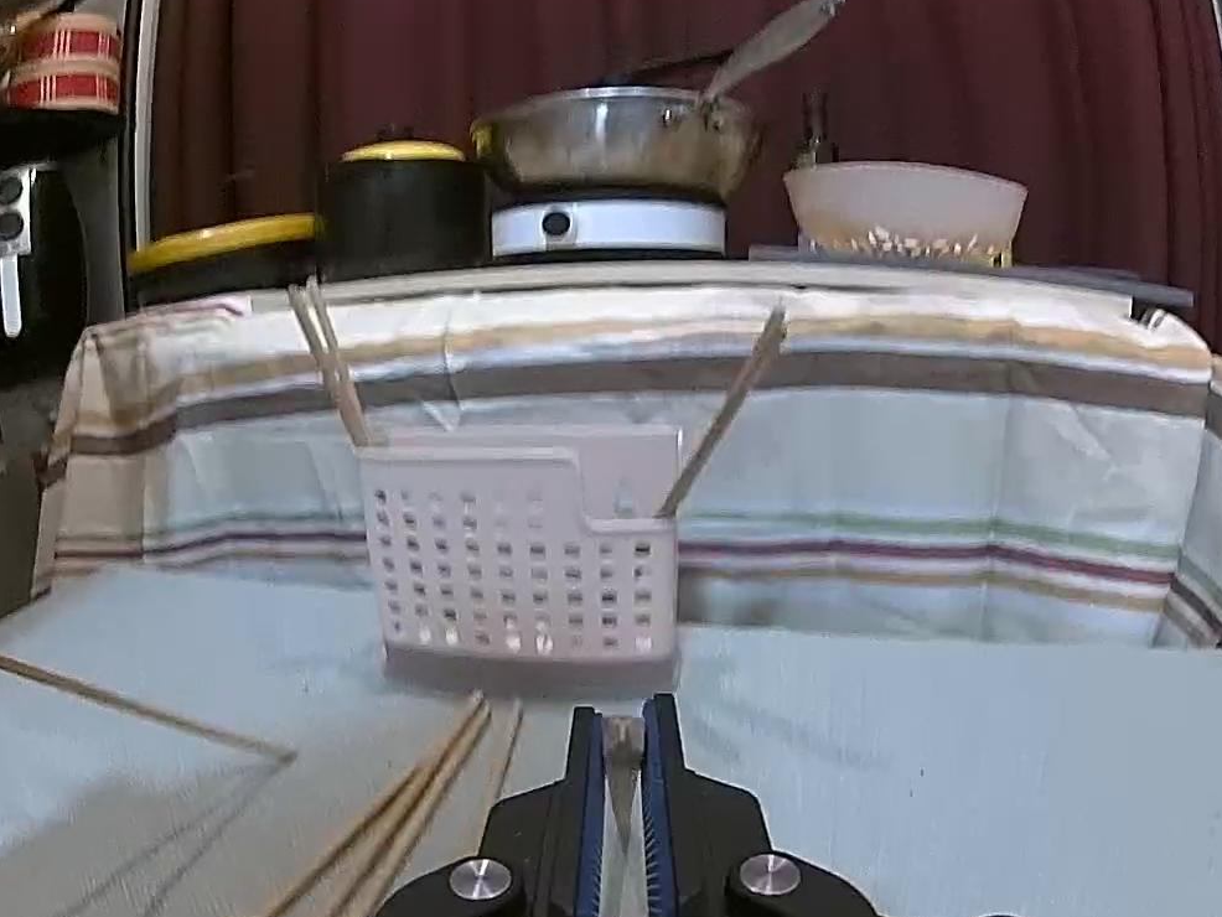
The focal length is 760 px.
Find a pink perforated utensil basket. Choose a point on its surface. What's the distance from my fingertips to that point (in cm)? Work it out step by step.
Where the fingertips would meet: at (626, 750), depth: about 12.9 cm
Pink perforated utensil basket: at (512, 542), depth: about 41.0 cm
Forward = object depth - fingertip depth = 41.0 - 12.9 = 28.1 cm
Right of the fingertips: about -5.9 cm
Down from the fingertips: about -3.6 cm
Straight-line distance = sqrt(forward^2 + right^2 + down^2) = sqrt(28.1^2 + (-5.9)^2 + (-3.6)^2) = 28.9 cm
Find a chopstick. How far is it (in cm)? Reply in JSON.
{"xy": [767, 346], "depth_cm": 32.4}
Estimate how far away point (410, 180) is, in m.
0.759
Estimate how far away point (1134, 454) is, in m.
0.466
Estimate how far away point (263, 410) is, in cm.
67.7
